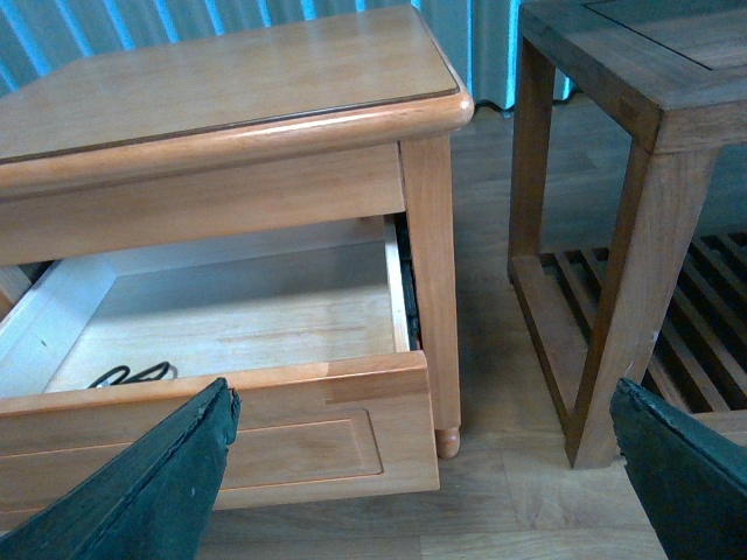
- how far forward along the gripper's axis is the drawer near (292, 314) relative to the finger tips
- 12.3 in
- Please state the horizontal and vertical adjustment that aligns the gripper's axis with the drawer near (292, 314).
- left: 3.6 in, down: 7.4 in
